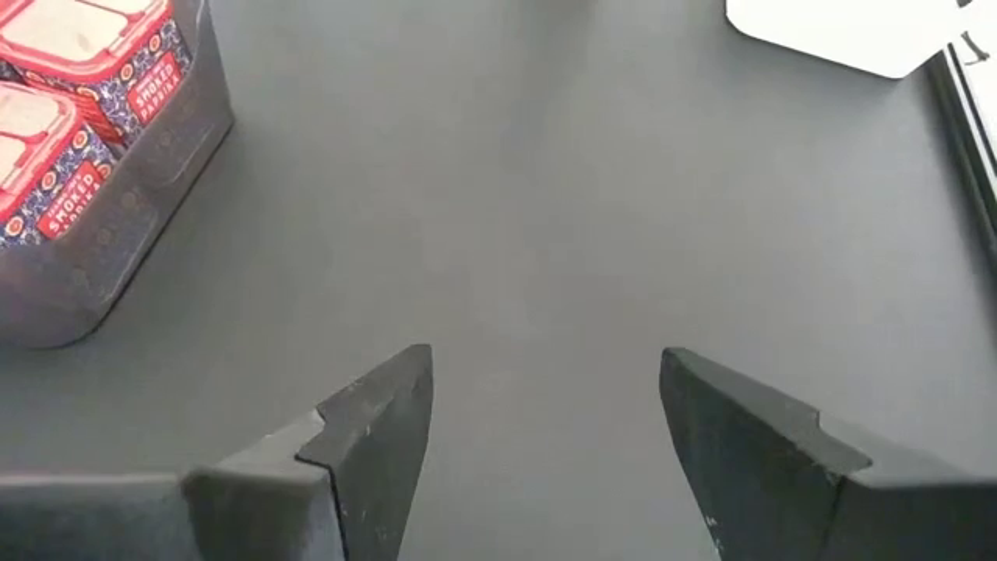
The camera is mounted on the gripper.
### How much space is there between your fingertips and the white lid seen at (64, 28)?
26.6 cm

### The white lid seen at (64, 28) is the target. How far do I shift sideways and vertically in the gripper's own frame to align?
left by 20.3 cm, up by 8.2 cm

